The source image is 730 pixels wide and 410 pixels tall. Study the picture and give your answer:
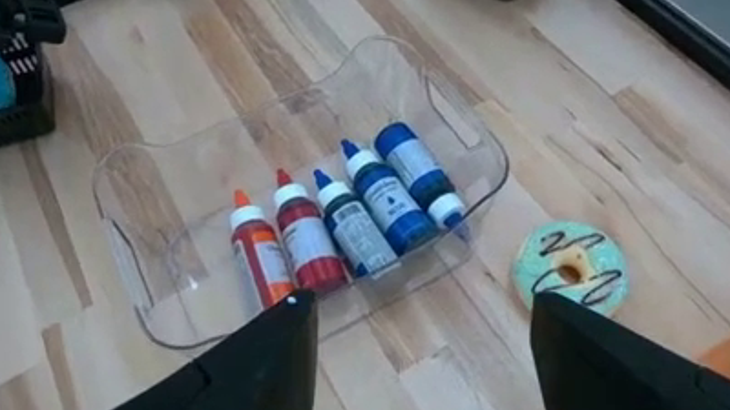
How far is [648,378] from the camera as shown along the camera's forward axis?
0.069 meters

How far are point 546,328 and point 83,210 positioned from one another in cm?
51.1

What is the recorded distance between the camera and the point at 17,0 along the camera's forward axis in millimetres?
514

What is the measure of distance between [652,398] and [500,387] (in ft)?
1.233

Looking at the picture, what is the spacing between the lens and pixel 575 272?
1.429 ft

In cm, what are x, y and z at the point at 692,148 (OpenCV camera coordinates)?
(29.2, -5.0, 51.9)

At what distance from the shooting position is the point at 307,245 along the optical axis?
0.446 metres

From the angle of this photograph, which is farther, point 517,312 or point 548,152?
point 548,152

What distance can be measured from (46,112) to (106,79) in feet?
0.249

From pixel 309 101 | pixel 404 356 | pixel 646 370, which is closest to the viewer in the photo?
pixel 646 370

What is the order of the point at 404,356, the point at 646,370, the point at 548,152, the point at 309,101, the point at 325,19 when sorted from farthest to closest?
the point at 325,19
the point at 309,101
the point at 548,152
the point at 404,356
the point at 646,370

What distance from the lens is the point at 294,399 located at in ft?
0.284

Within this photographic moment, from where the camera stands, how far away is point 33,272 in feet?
1.622

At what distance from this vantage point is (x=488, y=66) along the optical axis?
58.7cm

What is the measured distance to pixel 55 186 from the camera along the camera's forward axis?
21.33 inches

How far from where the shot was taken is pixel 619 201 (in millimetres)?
496

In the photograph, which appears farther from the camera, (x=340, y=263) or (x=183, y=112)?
(x=183, y=112)

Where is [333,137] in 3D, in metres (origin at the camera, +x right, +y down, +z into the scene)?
(-0.029, -0.062, 0.550)

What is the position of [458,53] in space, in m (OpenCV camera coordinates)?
(0.095, -0.153, 0.598)

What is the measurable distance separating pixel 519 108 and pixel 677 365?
1.662 ft

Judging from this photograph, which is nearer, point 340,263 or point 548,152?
point 340,263

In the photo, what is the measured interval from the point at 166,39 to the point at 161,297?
0.999 feet

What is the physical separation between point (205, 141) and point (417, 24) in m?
0.253
